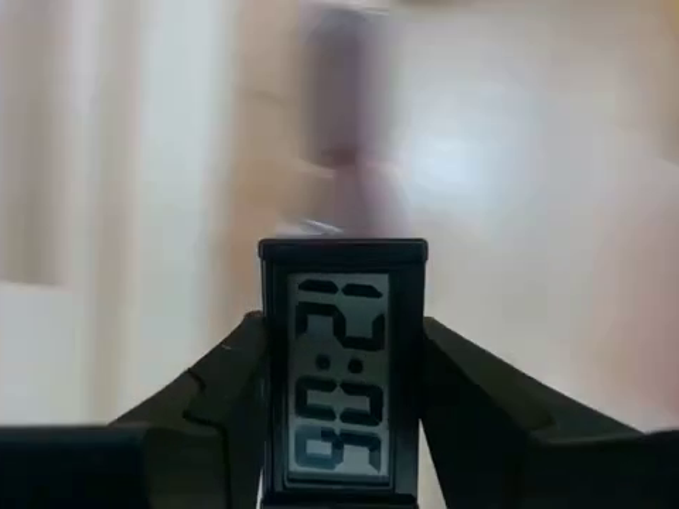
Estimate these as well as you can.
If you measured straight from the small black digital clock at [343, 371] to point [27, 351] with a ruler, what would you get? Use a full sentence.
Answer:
Measured point to point, the small black digital clock at [343, 371] and point [27, 351] are 143 millimeters apart.
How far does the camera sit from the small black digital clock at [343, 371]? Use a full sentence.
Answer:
The estimated depth of the small black digital clock at [343, 371] from the camera is 94 millimeters.
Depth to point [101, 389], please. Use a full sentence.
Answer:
In camera coordinates, point [101, 389] has a depth of 172 millimeters.
